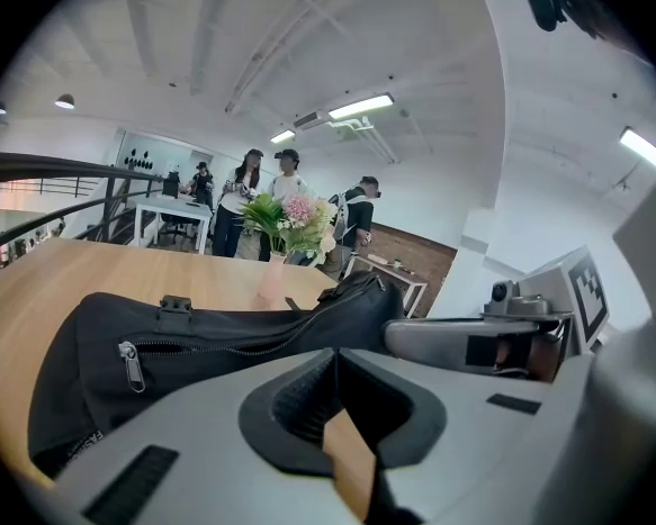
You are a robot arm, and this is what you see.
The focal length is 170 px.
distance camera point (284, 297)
~19.8 inches

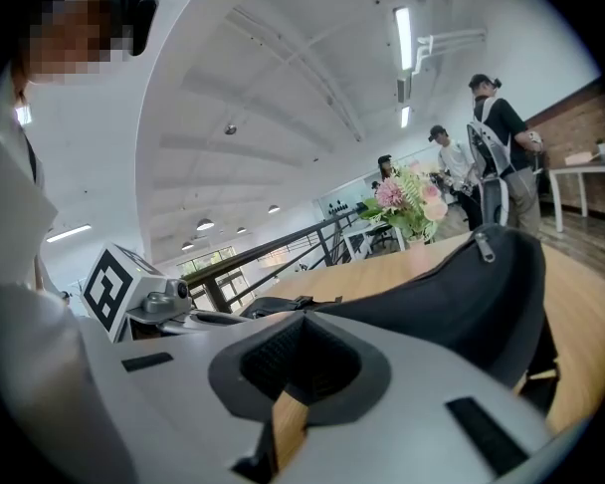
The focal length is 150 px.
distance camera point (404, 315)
~4.3 inches

